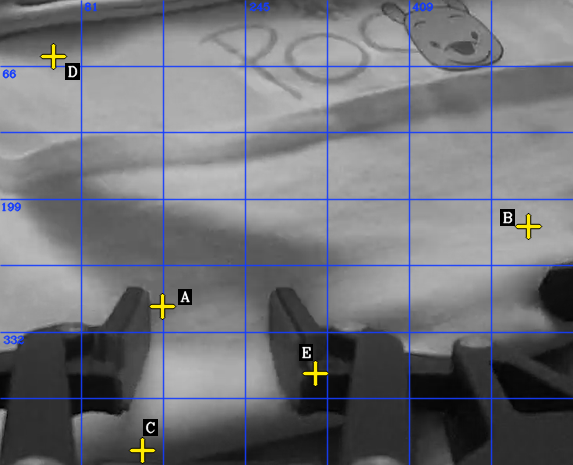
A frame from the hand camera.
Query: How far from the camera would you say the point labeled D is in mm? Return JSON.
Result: {"value_mm": 226}
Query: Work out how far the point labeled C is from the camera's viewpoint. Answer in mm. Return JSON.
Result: {"value_mm": 142}
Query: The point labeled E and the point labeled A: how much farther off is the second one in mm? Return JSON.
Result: {"value_mm": 63}
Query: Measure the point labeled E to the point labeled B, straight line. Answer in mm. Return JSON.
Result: {"value_mm": 124}
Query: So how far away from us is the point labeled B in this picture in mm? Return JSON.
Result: {"value_mm": 195}
